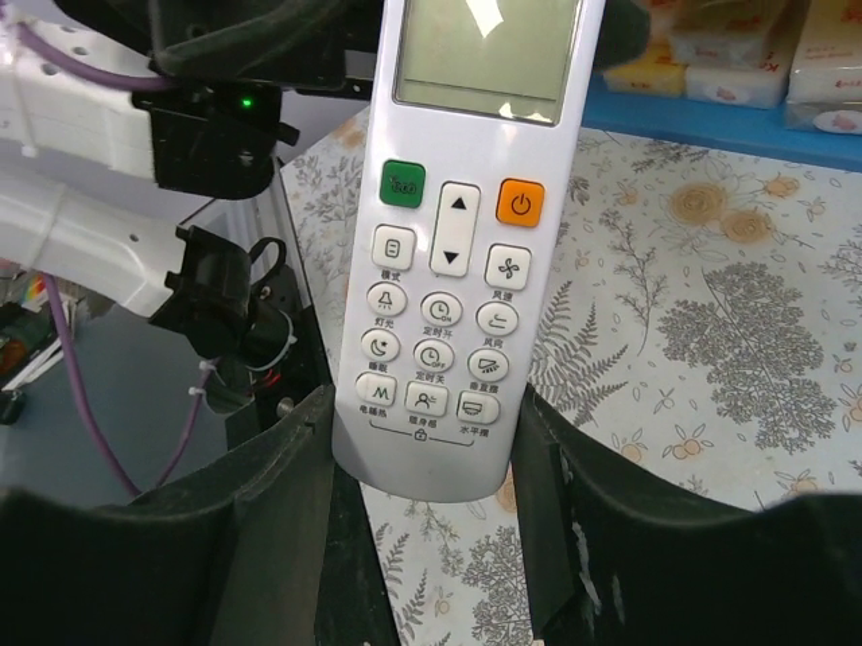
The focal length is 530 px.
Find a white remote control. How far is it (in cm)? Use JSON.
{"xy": [482, 80], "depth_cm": 10.7}
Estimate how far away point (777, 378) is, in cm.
32.3
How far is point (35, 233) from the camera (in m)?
0.351
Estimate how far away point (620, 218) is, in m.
0.423
